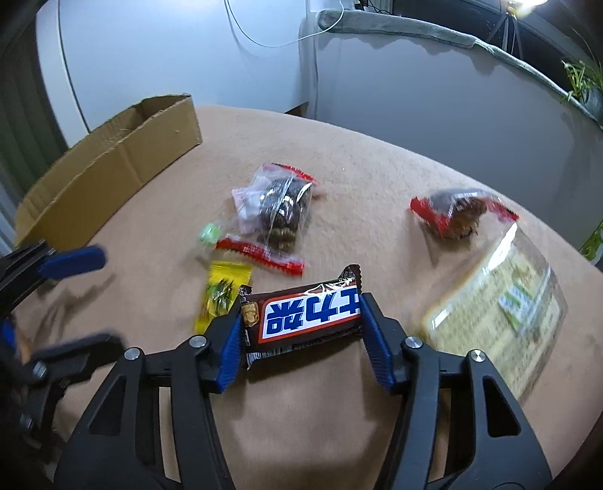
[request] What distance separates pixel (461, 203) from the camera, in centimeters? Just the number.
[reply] 12.8
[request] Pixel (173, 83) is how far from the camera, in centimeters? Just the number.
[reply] 30.5
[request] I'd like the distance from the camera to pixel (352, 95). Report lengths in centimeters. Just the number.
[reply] 58.5
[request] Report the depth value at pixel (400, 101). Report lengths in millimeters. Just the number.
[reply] 516
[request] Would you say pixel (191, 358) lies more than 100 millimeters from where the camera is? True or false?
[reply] false
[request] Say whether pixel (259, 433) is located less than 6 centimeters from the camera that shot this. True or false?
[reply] false
